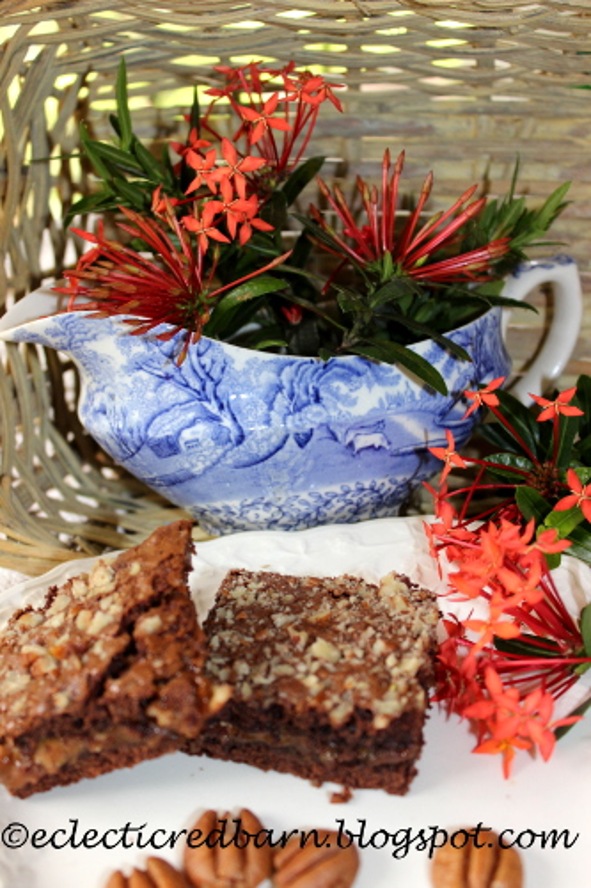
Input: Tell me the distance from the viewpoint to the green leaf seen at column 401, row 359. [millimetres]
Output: ~442 mm
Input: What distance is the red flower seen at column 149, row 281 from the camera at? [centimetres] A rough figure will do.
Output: ~43 cm
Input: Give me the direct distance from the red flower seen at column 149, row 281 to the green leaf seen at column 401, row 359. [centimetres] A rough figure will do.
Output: ~9 cm
